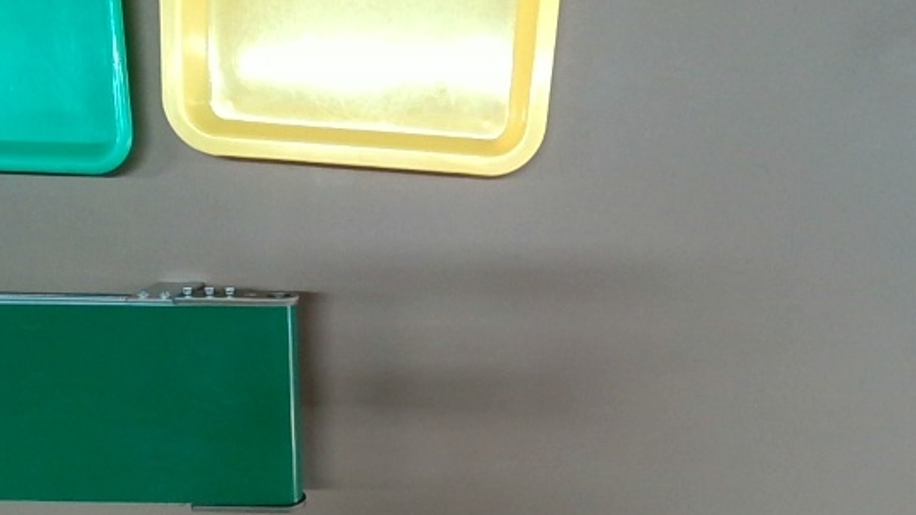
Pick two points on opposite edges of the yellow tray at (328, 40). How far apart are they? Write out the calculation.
Actual size ≈ 26.3 cm
Edge pixels: (163, 45), (552, 45)
Apparent size = 552 - 163 = 389 px
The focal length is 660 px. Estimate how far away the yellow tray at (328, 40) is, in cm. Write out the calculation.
Depth = focal length × actual size / apparent size = 660 × 26.3 / 389 = 44.6 cm
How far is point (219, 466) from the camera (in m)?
0.481
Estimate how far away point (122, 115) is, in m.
0.460
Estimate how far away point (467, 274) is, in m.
0.510
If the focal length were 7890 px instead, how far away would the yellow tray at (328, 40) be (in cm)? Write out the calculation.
Depth = focal length × actual size / apparent size = 7890 × 26.3 / 389 = 533.4 cm
